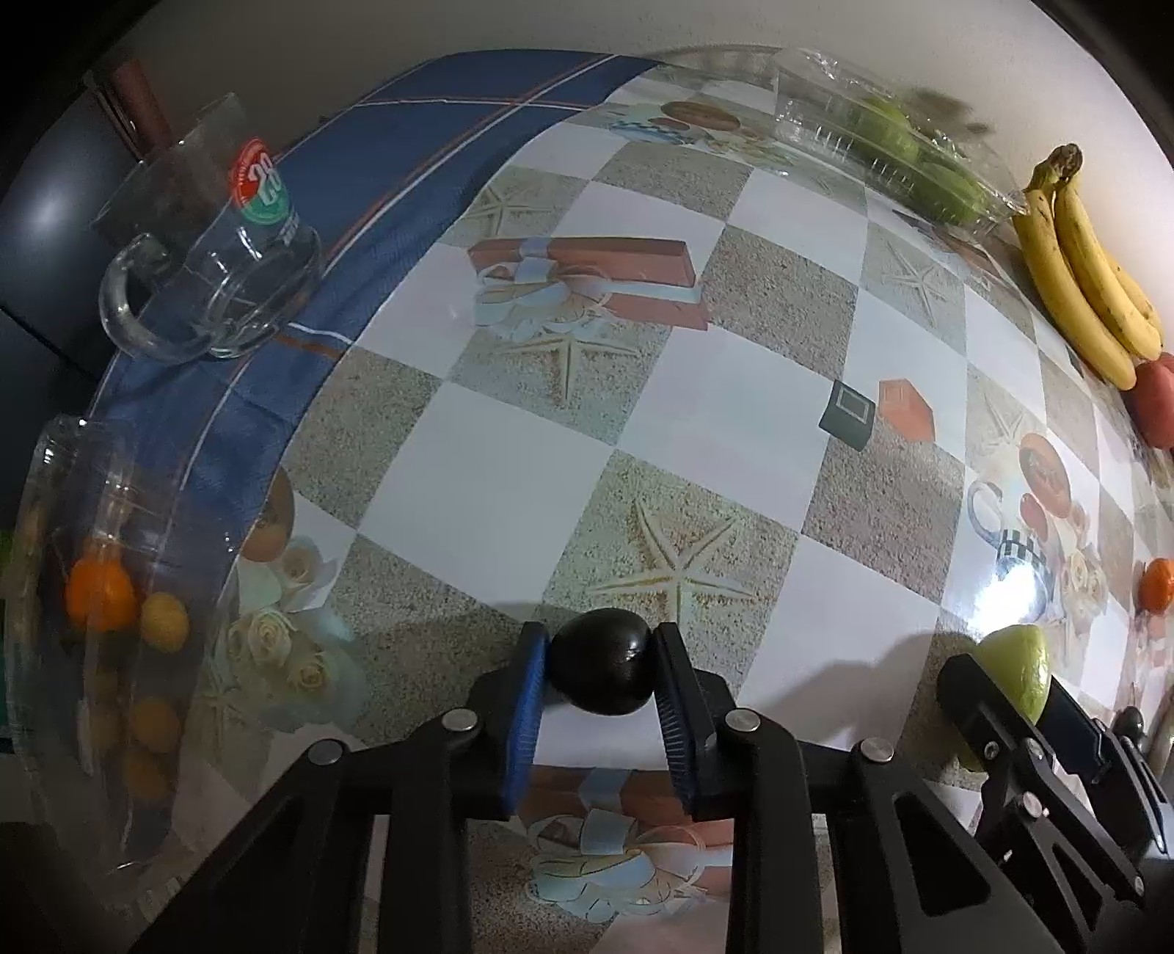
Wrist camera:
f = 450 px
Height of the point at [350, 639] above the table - 0mm
